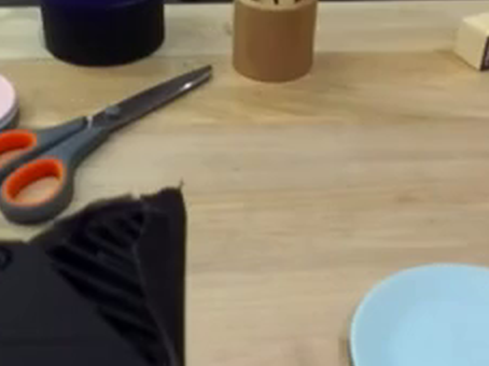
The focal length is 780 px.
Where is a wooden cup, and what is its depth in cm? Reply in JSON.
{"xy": [274, 31], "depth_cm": 53.8}
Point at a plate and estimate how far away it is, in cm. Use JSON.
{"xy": [477, 356], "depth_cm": 36.1}
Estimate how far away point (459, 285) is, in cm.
39.6
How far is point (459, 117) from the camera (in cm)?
52.3
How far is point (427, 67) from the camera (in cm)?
57.5
